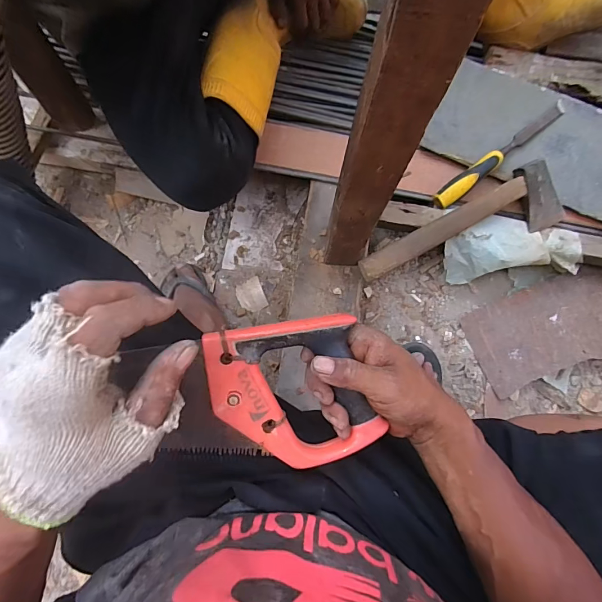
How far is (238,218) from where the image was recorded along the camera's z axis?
2.462ft

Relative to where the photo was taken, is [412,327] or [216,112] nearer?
[216,112]

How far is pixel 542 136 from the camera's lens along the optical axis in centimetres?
62.8

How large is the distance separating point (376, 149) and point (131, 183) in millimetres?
588

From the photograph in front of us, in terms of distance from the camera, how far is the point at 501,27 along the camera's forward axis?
627 mm

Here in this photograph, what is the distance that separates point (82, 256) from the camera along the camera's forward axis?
332 mm

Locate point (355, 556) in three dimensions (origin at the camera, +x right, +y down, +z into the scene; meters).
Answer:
(0.040, 0.185, 0.286)

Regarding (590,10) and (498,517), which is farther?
(590,10)

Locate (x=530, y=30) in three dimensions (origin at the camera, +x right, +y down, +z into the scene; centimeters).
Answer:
(36.2, -42.7, 62.5)

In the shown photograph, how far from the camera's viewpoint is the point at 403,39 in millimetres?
247

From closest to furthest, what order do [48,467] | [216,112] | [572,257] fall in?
[48,467] → [216,112] → [572,257]

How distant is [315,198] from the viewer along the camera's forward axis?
2.232ft

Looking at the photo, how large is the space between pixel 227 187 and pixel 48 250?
0.295m

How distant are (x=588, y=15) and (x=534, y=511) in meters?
0.693

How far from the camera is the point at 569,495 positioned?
35.1 cm

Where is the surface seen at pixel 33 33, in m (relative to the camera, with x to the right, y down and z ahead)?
(-0.423, -0.423, 0.626)

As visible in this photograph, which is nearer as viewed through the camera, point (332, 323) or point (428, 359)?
point (332, 323)

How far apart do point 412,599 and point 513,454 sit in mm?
194

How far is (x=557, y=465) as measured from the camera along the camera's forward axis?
1.210 feet

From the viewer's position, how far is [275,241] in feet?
2.434

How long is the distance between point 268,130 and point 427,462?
58.1 cm

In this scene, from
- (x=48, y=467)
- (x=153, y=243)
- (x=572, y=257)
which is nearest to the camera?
(x=48, y=467)

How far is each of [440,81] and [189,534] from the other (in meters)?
0.384
